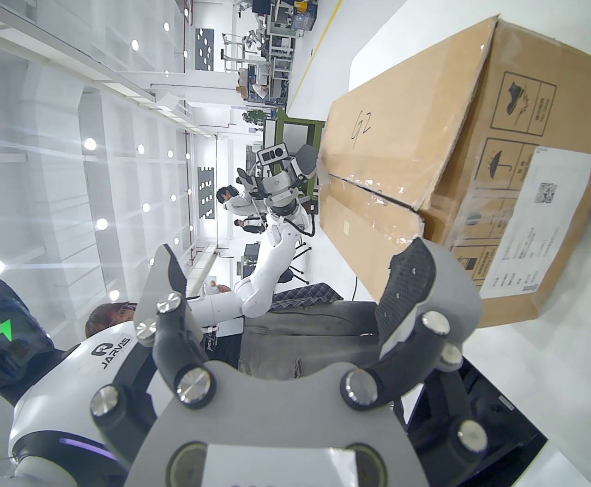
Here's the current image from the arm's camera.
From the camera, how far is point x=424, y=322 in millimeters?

65

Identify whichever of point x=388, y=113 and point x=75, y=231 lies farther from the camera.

point x=75, y=231

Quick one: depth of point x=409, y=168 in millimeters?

177

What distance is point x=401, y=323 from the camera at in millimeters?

74

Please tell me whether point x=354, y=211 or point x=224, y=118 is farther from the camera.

point x=224, y=118

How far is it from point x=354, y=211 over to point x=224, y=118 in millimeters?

7571

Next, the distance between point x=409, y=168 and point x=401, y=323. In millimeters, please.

148

